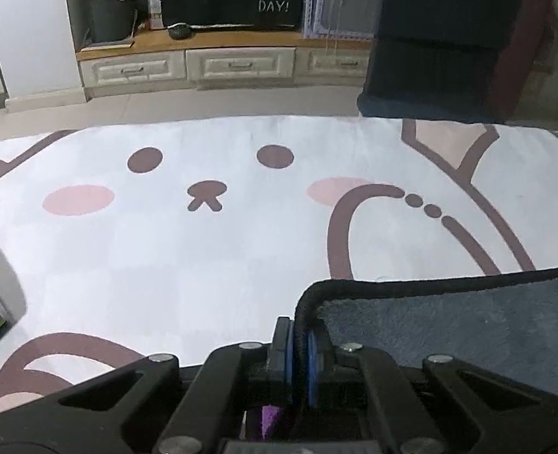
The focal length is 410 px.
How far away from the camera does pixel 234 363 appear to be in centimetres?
9.4

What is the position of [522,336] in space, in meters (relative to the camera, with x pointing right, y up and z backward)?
(0.121, -0.055, -0.174)

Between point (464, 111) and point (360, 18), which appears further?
point (360, 18)

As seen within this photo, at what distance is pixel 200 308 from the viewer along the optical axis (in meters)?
0.189

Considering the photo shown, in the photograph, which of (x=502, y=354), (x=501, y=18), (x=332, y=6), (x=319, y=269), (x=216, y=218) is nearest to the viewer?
(x=502, y=354)

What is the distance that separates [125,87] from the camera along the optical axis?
1.719 meters

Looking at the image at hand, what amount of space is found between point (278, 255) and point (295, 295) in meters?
0.026

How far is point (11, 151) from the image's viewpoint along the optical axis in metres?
0.270

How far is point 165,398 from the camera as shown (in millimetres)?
83

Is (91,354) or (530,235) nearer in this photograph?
(91,354)

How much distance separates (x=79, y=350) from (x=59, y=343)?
0.012m

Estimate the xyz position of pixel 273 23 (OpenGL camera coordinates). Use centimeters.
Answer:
(-3.3, 89.4, -166.0)

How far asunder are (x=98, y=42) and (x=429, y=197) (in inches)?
72.08

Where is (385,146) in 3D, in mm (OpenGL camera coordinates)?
(76, 58, -283)

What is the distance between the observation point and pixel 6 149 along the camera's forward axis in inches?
10.69

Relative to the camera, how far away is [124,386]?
0.083 m

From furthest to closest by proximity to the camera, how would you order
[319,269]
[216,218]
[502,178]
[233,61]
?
[233,61]
[502,178]
[216,218]
[319,269]

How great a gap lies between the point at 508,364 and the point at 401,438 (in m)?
0.139

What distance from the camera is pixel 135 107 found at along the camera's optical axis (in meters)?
1.677

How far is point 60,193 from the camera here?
238 mm

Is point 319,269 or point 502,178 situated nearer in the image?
point 319,269

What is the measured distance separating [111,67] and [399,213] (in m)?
1.769

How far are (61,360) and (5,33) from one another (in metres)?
1.927
